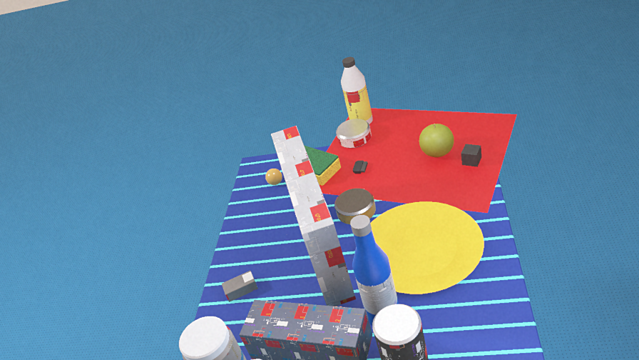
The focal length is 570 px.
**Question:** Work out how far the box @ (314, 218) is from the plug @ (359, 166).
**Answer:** 0.41 metres

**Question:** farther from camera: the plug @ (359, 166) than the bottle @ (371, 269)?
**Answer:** yes

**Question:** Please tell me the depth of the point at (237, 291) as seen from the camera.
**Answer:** 1.11 metres

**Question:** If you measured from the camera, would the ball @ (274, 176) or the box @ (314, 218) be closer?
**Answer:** the box

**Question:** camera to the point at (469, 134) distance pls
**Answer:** 1.35 metres

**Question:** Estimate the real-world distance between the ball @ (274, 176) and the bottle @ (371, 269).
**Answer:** 0.51 metres

